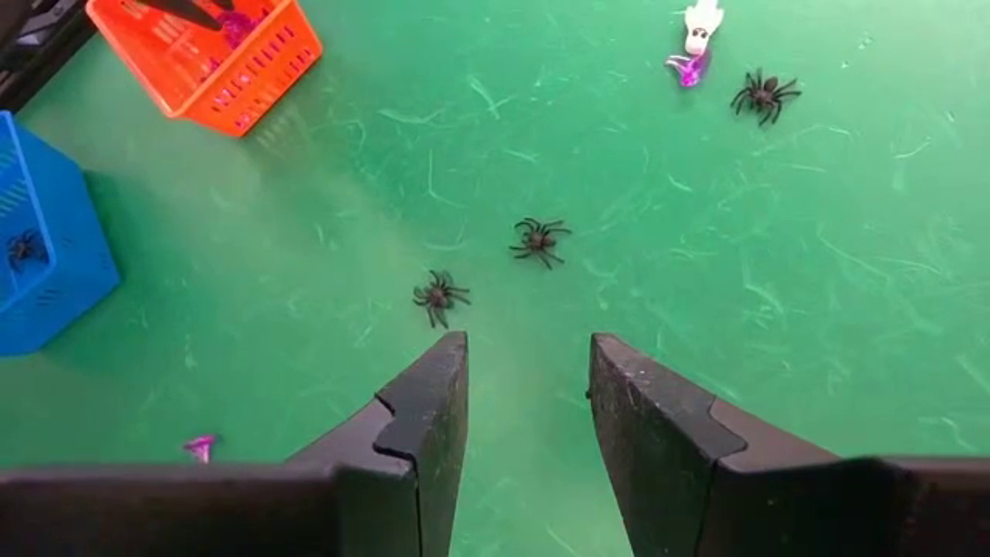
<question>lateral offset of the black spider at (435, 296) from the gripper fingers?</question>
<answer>Left by 1.7 in.</answer>
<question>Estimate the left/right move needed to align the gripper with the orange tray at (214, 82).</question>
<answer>Left by 7.2 in.</answer>
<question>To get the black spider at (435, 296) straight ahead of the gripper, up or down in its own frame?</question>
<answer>Down.</answer>
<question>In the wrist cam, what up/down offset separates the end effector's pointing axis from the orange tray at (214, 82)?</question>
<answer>Up by 2.3 in.</answer>
